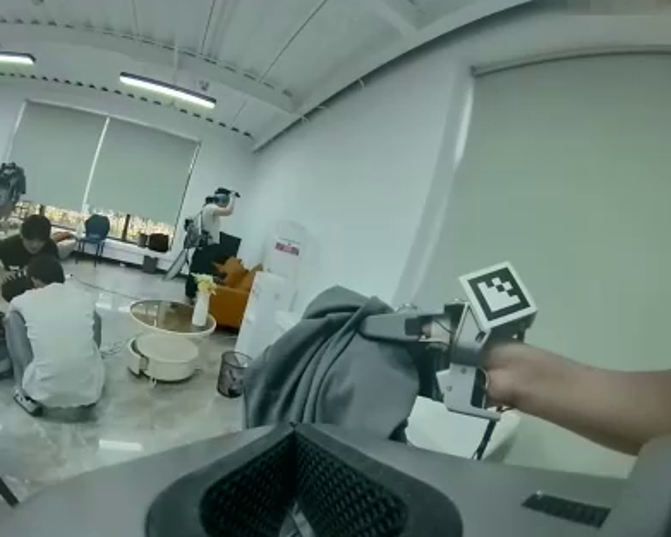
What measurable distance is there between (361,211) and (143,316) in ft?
5.46

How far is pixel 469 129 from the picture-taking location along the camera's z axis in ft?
4.90

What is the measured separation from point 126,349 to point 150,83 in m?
3.08

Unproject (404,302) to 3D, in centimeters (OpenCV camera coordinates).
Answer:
(39.6, 19.1, 147.9)

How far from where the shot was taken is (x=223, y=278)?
3576 millimetres

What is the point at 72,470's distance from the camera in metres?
0.55

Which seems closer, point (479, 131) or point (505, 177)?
point (505, 177)

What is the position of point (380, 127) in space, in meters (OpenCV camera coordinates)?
(0.366, -1.096, 1.951)

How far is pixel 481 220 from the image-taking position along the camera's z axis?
1.32 metres

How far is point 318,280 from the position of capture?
207.3 cm

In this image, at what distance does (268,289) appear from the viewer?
212.4 centimetres

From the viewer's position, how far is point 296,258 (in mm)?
2241

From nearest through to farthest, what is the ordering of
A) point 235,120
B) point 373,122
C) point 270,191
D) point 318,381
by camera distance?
point 318,381
point 373,122
point 270,191
point 235,120

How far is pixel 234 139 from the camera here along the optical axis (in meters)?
4.74

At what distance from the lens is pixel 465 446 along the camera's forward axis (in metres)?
0.57

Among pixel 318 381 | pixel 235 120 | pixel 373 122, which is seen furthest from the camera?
pixel 235 120

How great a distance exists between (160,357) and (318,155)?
2.43m

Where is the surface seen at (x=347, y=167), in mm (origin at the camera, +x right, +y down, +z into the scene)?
(113, -857, 2173)

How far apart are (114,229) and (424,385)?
575.7 cm

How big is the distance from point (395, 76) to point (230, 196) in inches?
85.13

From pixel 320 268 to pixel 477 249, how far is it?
117.7cm
